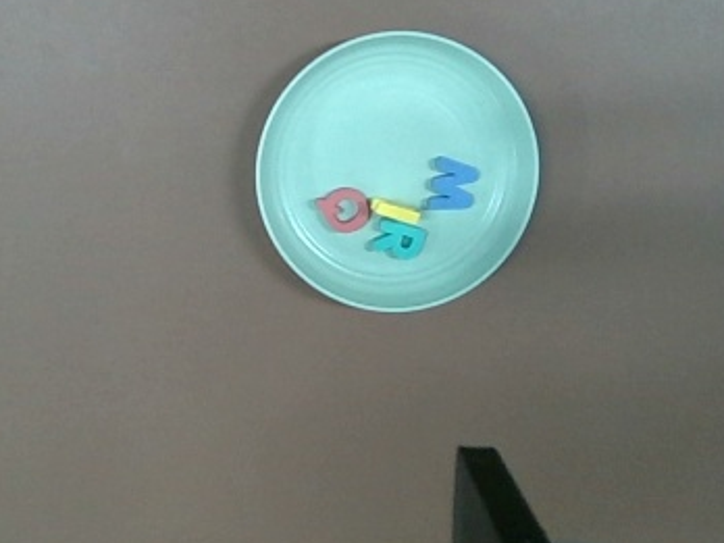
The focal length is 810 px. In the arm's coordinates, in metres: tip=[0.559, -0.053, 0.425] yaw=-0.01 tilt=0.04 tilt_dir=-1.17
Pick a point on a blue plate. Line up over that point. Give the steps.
Blue plate: pixel (392, 100)
Going straight down, the gripper lands at: (247, 193)
Gap right in the picture: about 0.104 m
Gap up in the picture: about 0.065 m
Picture right, in the arm's axes = (cos(yaw), sin(yaw)) = (cos(-0.01), sin(-0.01)) = (1.000, -0.010)
Picture up, in the arm's axes = (-sin(yaw), cos(yaw)) = (0.010, 1.000)
Move = gap right * picture right + gap up * picture up = 0.104 * (1.000, -0.010) + 0.065 * (0.010, 1.000) = (0.105, 0.064) m
Target = tip + move = (0.559, -0.053) + (0.105, 0.064) = (0.664, 0.011) m
Distance to move = sqrt(0.105^2 + 0.064^2) = 0.123 m
Lined up before the move (within 0.02 m)? 0.123 >= 0.02, so no
